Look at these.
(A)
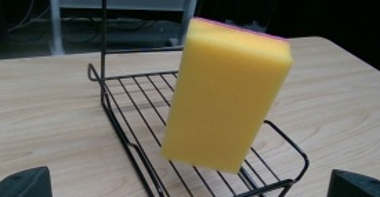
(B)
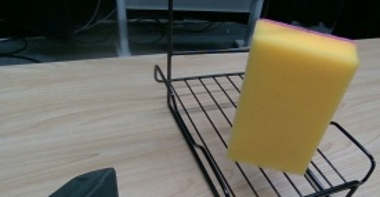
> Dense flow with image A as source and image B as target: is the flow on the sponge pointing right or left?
right
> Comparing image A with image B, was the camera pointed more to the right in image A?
yes
